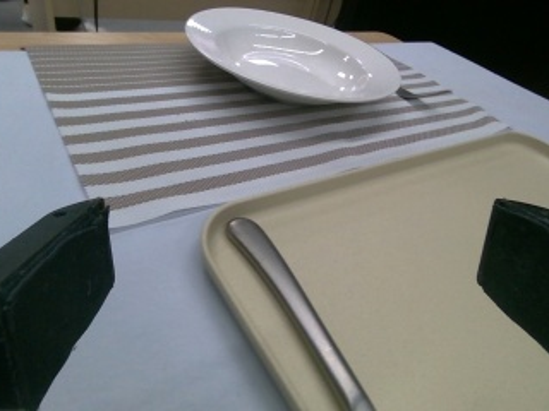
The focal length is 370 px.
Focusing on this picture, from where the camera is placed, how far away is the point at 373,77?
1.220 feet

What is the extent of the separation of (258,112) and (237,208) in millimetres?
140

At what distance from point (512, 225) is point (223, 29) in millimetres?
364

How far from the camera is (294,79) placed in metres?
0.383

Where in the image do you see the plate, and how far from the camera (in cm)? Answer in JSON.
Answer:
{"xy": [290, 57], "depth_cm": 41.9}

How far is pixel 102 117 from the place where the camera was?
26.5cm

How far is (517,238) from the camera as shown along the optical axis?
3.31 inches

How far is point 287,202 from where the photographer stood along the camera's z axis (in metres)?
0.232

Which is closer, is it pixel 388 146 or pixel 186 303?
pixel 186 303

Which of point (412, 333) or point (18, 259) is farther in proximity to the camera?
point (412, 333)

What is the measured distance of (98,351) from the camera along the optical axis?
145 mm

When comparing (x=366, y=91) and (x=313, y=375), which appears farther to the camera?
(x=366, y=91)

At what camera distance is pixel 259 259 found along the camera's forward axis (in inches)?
7.44

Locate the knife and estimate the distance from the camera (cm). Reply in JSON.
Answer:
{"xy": [295, 309], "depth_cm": 17.2}

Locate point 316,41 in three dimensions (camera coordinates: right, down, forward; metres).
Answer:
(0.048, -0.188, 0.429)

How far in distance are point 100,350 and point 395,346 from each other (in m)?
0.131

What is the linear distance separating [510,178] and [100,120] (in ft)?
1.110

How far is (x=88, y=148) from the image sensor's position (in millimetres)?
236

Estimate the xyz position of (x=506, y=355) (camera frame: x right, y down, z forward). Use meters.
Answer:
(0.115, 0.075, 0.189)
